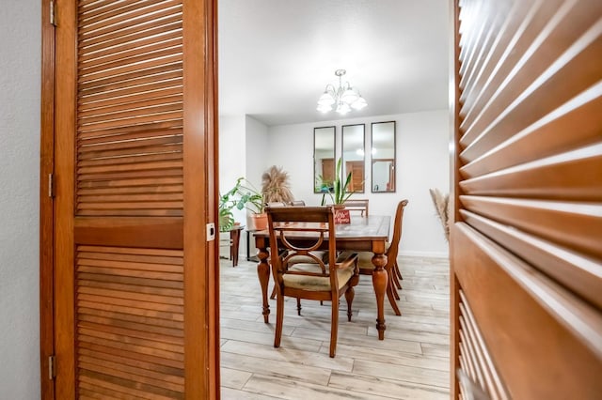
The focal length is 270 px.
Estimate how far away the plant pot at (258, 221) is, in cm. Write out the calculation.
Edges: (259, 212), (259, 230)
Physical size ≈ 28.3 cm
Apparent size = 230 - 212 = 18 px
Distance = focal length * physical size / apparent size = 270 * 28.3 / 18 = 424.5 cm
